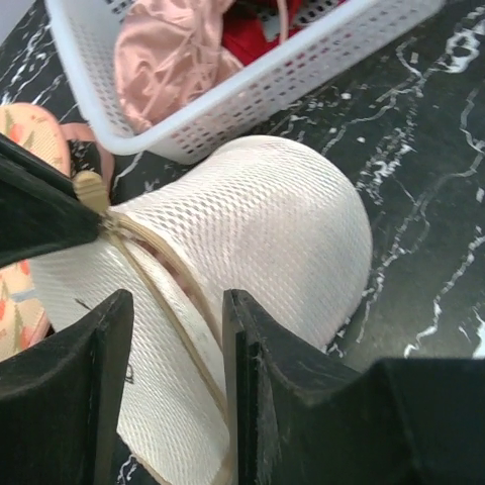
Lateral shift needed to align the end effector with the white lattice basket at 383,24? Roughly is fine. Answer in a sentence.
The lateral move that lines the hand up with the white lattice basket at 383,24 is 6 in right.
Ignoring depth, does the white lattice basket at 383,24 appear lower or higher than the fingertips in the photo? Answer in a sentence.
In the photo, the white lattice basket at 383,24 appears higher than the fingertips.
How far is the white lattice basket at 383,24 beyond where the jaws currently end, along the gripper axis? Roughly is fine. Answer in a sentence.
Ignoring sideways offset, the white lattice basket at 383,24 is ahead of the fingertips along the approach axis by 11 in.
